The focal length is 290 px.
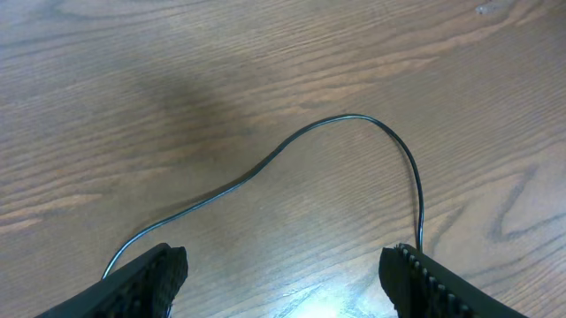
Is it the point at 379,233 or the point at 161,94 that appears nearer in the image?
the point at 379,233

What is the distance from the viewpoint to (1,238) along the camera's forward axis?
284mm

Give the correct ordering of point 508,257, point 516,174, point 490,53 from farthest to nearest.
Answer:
1. point 490,53
2. point 516,174
3. point 508,257

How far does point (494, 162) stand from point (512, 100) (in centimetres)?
9.8

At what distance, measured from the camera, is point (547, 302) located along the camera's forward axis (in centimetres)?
31.2

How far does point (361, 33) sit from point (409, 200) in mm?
231

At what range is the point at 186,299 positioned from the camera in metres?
0.284

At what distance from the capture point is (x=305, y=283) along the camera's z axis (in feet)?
0.975

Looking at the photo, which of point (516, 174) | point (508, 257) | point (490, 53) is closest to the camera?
point (508, 257)

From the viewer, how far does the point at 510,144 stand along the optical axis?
36.2 centimetres

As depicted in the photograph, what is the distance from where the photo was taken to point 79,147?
12.41 inches

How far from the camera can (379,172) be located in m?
0.337

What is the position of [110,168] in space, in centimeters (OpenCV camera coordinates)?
(-19.2, 1.0, 31.2)

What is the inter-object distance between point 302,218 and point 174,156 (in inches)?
6.21

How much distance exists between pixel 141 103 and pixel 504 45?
49.6 centimetres

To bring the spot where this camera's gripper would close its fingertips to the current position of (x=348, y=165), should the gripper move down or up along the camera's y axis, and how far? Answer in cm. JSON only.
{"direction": "up", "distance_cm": 2.6}

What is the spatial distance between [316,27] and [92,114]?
0.974ft

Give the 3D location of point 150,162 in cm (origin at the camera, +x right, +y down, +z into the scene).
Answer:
(-14.9, 0.4, 31.7)

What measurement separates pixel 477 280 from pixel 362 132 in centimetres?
20.7

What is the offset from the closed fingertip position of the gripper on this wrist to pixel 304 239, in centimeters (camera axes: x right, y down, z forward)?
(2.2, 5.3, 21.4)

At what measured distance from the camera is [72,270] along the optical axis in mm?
281

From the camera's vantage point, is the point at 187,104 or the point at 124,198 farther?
the point at 187,104

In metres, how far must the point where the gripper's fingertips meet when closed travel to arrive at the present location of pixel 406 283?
0.039

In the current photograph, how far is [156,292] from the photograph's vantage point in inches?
3.28

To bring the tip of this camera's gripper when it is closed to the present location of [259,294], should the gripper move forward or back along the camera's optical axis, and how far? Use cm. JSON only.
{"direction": "forward", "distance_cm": 19.6}

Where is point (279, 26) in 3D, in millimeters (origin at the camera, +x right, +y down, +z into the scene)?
(-9, -178, 381)
